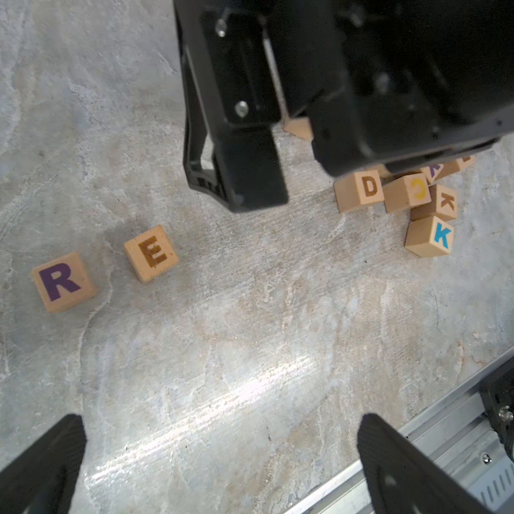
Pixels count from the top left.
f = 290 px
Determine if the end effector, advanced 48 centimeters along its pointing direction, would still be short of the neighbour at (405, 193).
no

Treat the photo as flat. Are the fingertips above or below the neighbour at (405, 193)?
below

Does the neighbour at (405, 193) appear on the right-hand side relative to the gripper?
yes

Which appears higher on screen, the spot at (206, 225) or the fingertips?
the spot at (206, 225)

